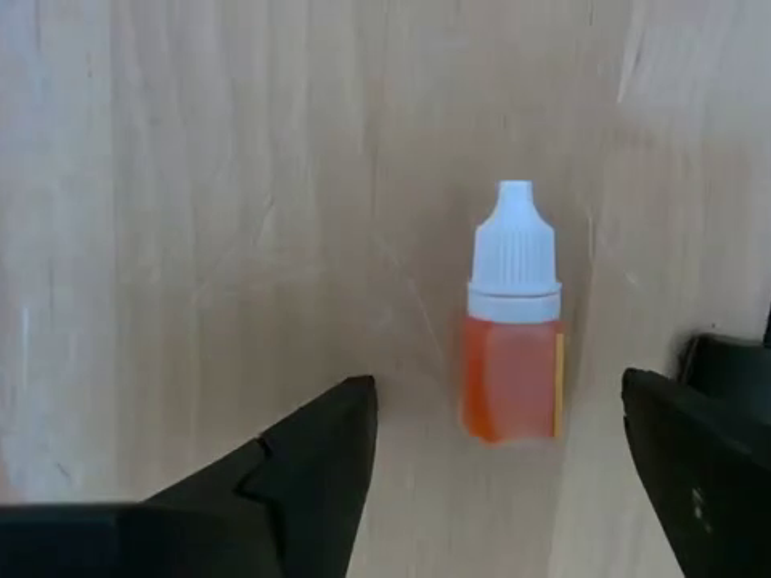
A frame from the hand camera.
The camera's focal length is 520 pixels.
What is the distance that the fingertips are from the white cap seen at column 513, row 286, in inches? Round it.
Roughly 1 inch
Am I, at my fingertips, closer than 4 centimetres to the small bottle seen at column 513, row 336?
Yes
